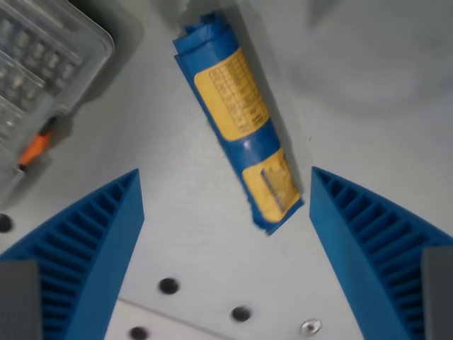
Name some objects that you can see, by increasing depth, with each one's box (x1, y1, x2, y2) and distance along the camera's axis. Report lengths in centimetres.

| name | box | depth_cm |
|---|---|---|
| metal screw | [0, 18, 13, 38] | 25.0 |
| metal screw | [16, 30, 30, 48] | 25.4 |
| metal screw | [32, 42, 45, 59] | 25.7 |
| clear plastic case | [0, 0, 114, 204] | 25.9 |
| metal screw | [47, 52, 60, 69] | 26.1 |
| metal screw | [0, 67, 8, 80] | 26.2 |
| metal screw | [62, 63, 76, 81] | 26.5 |
| metal screw | [11, 74, 24, 90] | 26.5 |
| metal screw | [25, 88, 38, 101] | 27.0 |
| orange plastic part | [19, 133, 51, 166] | 28.5 |
| metal screw | [300, 319, 322, 337] | 38.7 |

